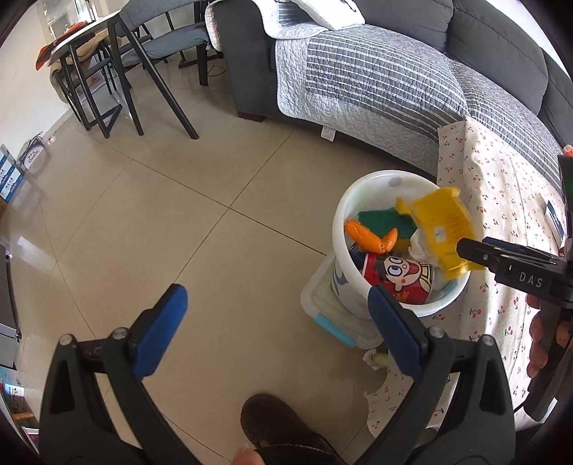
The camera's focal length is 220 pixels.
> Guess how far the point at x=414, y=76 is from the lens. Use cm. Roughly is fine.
Roughly 36 centimetres from the viewpoint.
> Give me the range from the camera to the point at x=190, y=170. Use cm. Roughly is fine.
About 72 centimetres from the camera.
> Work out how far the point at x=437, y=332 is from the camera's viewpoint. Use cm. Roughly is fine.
That's 6 centimetres.
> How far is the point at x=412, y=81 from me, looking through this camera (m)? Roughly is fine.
Roughly 0.37 metres.
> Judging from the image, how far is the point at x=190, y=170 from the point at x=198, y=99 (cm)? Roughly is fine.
About 57 centimetres, straight-line.
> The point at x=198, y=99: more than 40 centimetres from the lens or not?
yes
